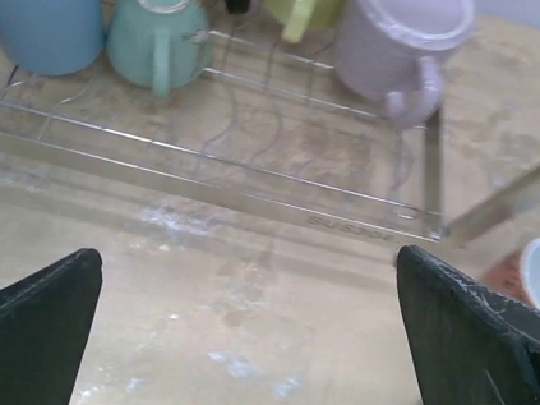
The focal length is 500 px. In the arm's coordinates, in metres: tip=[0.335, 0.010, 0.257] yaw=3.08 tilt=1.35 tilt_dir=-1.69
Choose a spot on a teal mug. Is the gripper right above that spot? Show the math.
Teal mug: at (160, 49)
Where the gripper would land: (175, 371)
Error right in the image ≈ -0.038 m
Error up in the image ≈ 0.201 m
Image right, in the arm's axes = (cos(yaw), sin(yaw)) = (cos(3.08), sin(3.08)) = (-0.998, 0.062)
Image up, in the arm's axes = (-sin(yaw), cos(yaw)) = (-0.062, -0.998)
Move = error right × image right + error up × image up = -0.038 × (-0.998, 0.062) + 0.201 × (-0.062, -0.998) = (0.025, -0.203) m
Goal = tip + move = (0.335, 0.010) + (0.025, -0.203) = (0.360, -0.193) m
Distance to move = √(0.025² + (-0.203)²) = 0.205 m
Lined up (within 0.02 m)? 0.205 ≥ 0.02, so no
